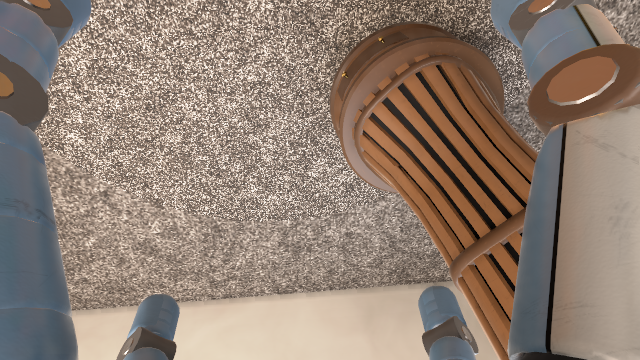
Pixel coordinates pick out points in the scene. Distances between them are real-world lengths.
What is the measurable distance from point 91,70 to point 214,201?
710mm

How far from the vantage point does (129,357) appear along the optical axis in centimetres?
16.9

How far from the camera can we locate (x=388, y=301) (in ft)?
6.911

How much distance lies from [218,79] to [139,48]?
287 mm

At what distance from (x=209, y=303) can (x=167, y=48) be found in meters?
1.360

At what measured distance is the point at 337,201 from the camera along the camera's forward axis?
1822mm

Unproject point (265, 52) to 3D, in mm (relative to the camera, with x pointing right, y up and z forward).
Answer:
(-203, 476, 1405)

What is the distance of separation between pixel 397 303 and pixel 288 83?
4.435ft

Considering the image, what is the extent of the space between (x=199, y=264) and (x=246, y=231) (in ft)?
1.072

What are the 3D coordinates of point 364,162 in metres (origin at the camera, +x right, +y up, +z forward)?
(0.160, 0.063, 1.350)

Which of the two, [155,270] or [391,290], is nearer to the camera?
[155,270]

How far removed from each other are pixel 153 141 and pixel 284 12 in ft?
2.424

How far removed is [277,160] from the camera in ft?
5.449

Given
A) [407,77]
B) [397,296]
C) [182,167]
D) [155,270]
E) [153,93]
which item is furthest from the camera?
[397,296]

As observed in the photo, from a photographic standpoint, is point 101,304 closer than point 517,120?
No

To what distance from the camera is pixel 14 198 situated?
5.9 centimetres

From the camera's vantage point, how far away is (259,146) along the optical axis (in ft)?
5.294

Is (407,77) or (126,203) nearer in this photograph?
(407,77)

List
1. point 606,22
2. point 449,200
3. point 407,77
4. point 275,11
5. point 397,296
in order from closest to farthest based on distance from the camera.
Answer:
point 606,22 → point 449,200 → point 407,77 → point 275,11 → point 397,296

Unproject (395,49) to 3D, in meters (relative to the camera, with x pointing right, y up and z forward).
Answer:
(0.237, 0.410, 1.182)

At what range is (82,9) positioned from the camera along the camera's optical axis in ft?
0.387

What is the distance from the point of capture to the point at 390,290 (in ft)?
7.127

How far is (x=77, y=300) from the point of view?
198.2 centimetres
